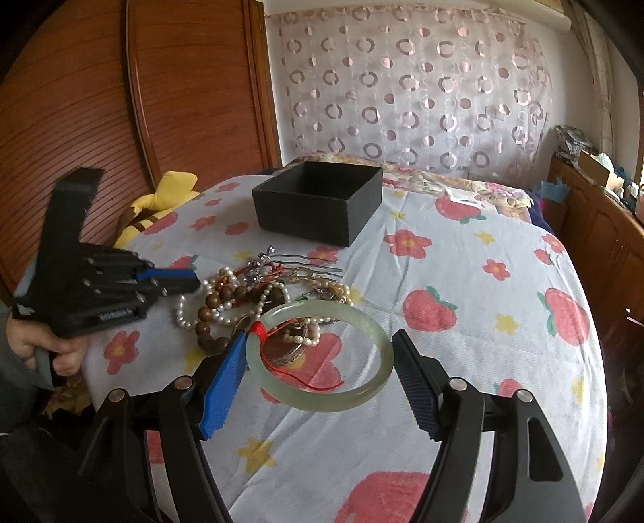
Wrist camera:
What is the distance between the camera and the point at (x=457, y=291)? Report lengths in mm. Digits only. 207
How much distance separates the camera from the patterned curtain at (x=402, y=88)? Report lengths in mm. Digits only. 1459
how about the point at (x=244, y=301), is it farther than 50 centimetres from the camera no
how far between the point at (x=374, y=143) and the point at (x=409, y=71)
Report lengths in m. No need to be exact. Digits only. 0.73
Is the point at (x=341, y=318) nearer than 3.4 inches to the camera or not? no
